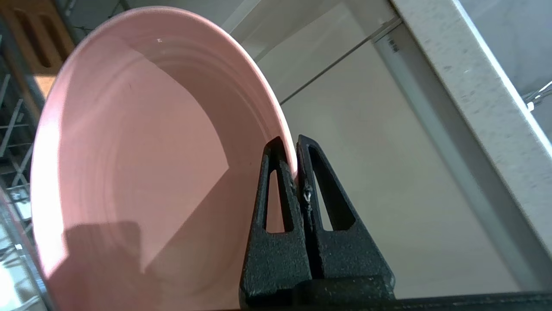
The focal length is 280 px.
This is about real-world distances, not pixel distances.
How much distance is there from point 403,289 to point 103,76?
1.225 feet

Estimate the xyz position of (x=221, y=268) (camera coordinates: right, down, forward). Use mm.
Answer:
(-35, 71, 181)

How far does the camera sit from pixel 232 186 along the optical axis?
17.5 centimetres

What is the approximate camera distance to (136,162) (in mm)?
207

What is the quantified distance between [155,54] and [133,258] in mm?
145

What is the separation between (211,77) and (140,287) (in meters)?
0.153

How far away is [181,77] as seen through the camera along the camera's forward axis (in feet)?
0.585

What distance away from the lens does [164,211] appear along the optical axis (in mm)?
201

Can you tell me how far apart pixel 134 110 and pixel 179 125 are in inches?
1.52

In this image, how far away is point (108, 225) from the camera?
0.688 ft

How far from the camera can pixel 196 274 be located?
0.189 meters

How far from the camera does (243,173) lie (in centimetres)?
17.0

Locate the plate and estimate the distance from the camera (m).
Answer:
(142, 172), 0.205 m

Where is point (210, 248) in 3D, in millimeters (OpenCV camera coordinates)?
(-43, 60, 186)

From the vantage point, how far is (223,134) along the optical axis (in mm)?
174
